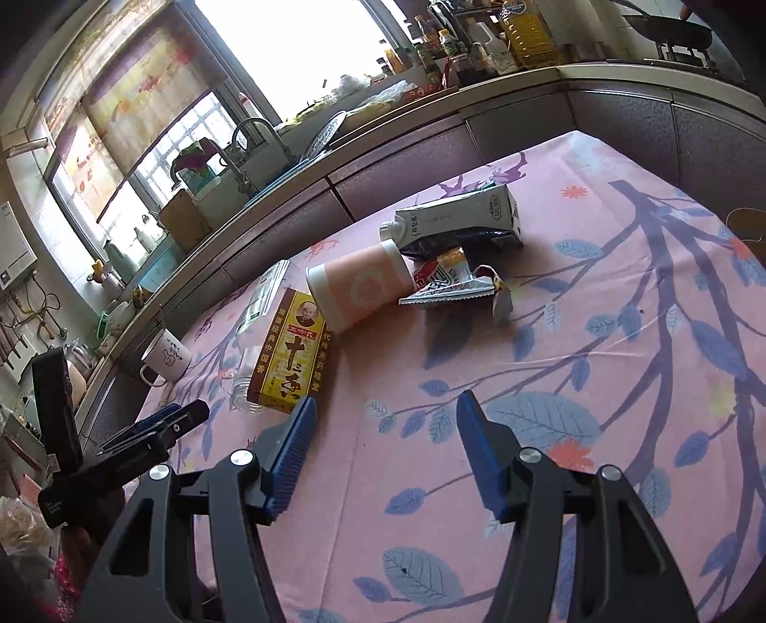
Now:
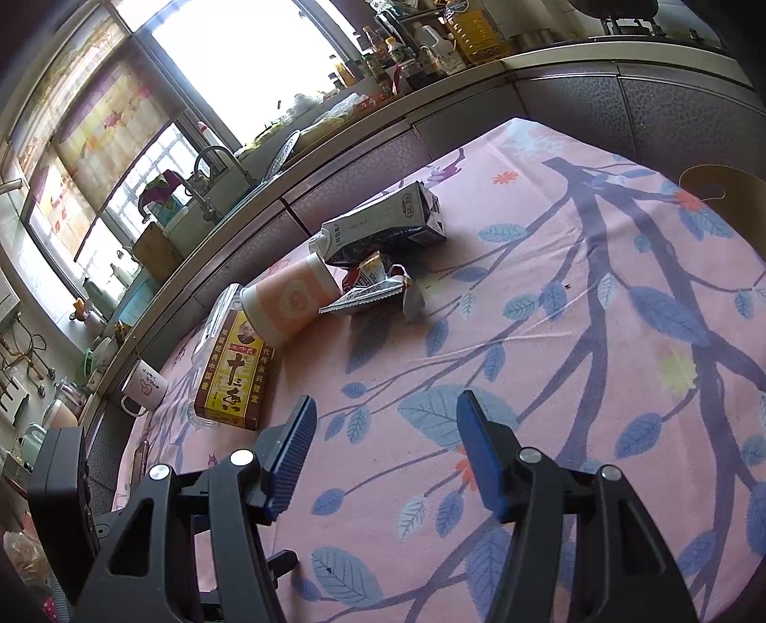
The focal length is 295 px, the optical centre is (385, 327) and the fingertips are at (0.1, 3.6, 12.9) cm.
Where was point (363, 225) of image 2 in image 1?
[444, 219]
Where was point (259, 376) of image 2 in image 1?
[320, 363]
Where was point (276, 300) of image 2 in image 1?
[347, 285]
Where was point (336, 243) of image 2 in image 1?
[412, 233]
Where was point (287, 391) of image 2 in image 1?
[350, 382]
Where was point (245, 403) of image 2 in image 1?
[305, 391]
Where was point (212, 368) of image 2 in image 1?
[269, 350]
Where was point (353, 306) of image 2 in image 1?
[438, 301]
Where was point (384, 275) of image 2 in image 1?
[469, 274]
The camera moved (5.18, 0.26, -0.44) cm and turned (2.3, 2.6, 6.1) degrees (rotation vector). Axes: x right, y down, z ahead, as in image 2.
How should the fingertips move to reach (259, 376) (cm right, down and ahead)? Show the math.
Same point in image 1: (320, 363)
Lens distortion: too large to triangulate
Depth ≈ 25.0 cm
Right of the camera ≈ -11.5 cm
Down from the camera ≈ 4.5 cm
Offset = (right, down, depth) - fingertips = (-11.5, 4.5, 25.0) - (0.1, 3.6, 12.9) = (-11.6, 0.9, 12.1) cm
Would the fingertips close on that exact spot? no
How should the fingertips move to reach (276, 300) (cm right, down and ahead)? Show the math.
Same point in image 1: (347, 285)
Lens distortion: too large to triangulate
Depth ≈ 24.9 cm
Right of the camera ≈ -9.7 cm
Down from the camera ≈ -2.4 cm
Offset = (right, down, depth) - fingertips = (-9.7, -2.4, 24.9) - (0.1, 3.6, 12.9) = (-9.8, -6.0, 12.0) cm
Would the fingertips close on that exact spot? no
